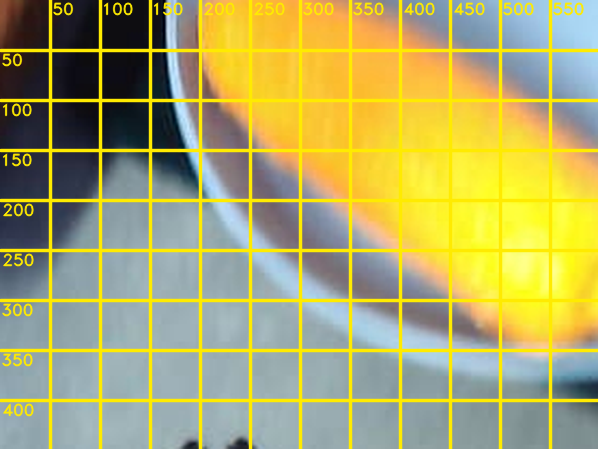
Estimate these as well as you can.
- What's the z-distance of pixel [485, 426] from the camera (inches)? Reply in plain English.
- Roughly 10.0 inches from the viewpoint.
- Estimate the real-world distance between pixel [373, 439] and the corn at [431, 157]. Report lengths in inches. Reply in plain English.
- Around 3.3 inches.
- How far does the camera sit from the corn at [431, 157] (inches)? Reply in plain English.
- 8.8 inches from the camera.
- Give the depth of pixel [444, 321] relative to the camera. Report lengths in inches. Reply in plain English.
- I'd say 9.7 inches.
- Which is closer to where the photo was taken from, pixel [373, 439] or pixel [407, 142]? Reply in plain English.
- Should be pixel [407, 142].
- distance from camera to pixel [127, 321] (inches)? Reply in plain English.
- The camera is 11.4 inches from pixel [127, 321].
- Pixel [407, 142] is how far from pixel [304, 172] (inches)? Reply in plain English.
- They're about 1.3 inches apart.
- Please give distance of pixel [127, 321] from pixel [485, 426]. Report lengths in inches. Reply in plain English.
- It's about 4.3 inches.
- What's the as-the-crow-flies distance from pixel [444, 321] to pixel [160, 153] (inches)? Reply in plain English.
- 4.2 inches or so.
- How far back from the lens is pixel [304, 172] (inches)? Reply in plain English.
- It's about 9.8 inches away.
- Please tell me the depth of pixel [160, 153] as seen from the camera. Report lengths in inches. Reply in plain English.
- I'd say 11.8 inches.
